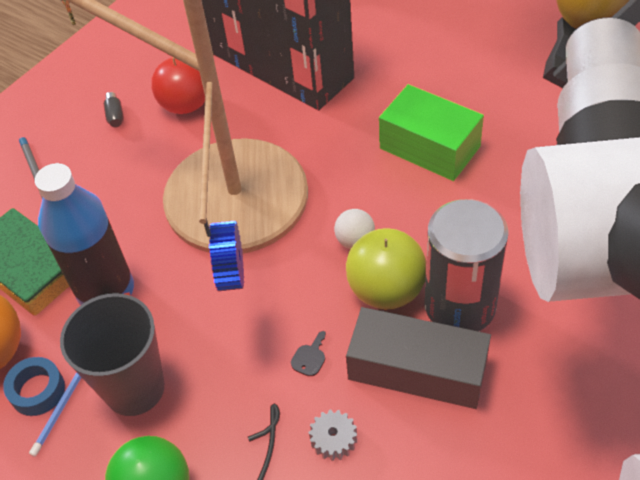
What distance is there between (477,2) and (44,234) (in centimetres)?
61.2

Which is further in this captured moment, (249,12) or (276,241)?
(249,12)

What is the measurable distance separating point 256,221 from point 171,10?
0.380 m

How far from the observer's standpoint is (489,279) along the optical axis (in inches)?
29.38

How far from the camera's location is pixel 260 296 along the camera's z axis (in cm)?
85.5

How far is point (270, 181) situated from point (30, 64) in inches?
54.04

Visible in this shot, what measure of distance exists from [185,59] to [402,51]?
1.145 feet

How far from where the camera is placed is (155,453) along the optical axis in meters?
0.696

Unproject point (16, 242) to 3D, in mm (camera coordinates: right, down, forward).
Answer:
(-299, 2, 878)

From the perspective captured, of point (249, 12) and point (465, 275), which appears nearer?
point (465, 275)

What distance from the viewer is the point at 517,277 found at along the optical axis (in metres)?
0.847

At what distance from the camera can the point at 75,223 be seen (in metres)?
0.759

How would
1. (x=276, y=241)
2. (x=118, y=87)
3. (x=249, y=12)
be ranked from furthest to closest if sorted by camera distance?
1. (x=118, y=87)
2. (x=249, y=12)
3. (x=276, y=241)

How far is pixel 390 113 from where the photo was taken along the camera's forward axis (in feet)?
3.026

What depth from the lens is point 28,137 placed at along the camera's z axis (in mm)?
1008

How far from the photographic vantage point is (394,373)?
759mm

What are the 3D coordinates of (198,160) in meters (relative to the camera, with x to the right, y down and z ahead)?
(-0.129, -0.085, 0.949)
